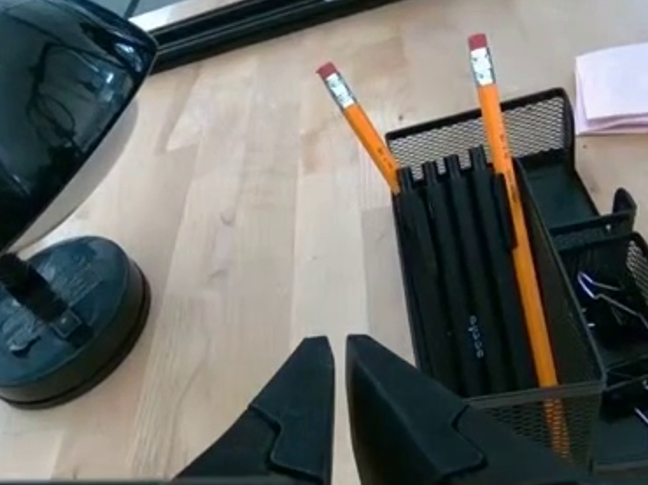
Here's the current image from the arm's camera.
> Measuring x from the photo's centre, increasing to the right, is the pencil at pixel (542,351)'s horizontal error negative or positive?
Positive.
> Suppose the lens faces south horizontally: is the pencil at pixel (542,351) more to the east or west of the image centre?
West.
